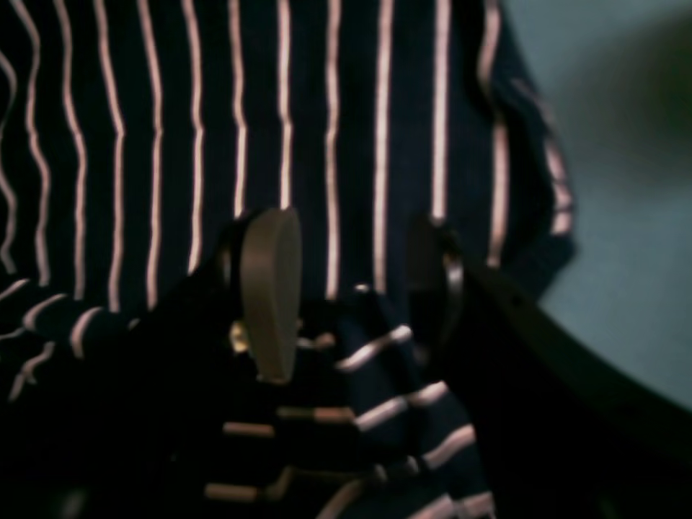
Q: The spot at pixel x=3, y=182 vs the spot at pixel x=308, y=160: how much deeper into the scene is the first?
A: The range offset of the spot at pixel x=3, y=182 beyond the spot at pixel x=308, y=160 is 4.4 cm.
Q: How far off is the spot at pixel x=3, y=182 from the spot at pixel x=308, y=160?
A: The vector from the spot at pixel x=308, y=160 to the spot at pixel x=3, y=182 has a length of 20.1 cm.
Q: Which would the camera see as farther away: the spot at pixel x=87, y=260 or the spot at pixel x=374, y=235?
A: Between the spot at pixel x=374, y=235 and the spot at pixel x=87, y=260, the one that lies farther from the camera is the spot at pixel x=87, y=260.
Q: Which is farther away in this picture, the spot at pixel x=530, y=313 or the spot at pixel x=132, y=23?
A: Of the spot at pixel x=530, y=313 and the spot at pixel x=132, y=23, the more remote from the camera is the spot at pixel x=132, y=23.
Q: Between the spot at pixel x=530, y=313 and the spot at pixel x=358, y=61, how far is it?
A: Straight-line distance, the spot at pixel x=358, y=61 to the spot at pixel x=530, y=313: 17.0 cm.
